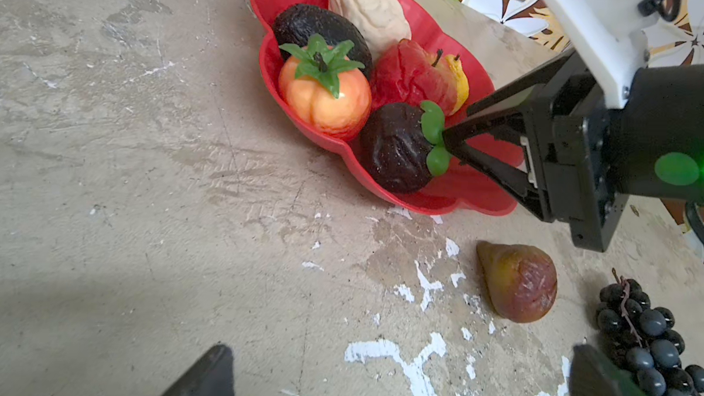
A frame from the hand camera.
1. If a spotlight sweeping sideways lit the brown pear-shaped fruit at (519, 271) first and then the dark round fruit at (699, 374), which way was it moving, right or left?
Right
2. If I poke the left side of the dark round fruit at (699, 374), as seen in the image, does it move closer to the brown pear-shaped fruit at (519, 271)?
No
